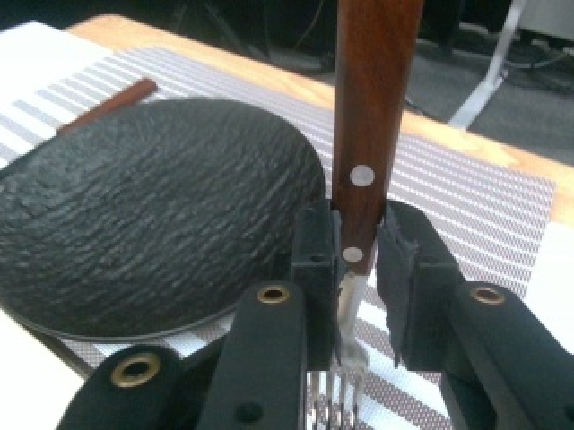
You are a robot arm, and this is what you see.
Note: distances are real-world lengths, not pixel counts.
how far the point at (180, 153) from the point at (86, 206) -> 0.073 metres or so.
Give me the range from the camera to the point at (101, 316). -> I'd estimate 0.203 metres.
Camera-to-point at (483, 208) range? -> Roughly 0.260 metres.
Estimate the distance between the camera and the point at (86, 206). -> It's 0.266 metres away.
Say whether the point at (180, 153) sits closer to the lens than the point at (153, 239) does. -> no
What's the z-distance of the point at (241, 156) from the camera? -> It's 0.289 metres away.
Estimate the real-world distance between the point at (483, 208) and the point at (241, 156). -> Approximately 0.176 metres.
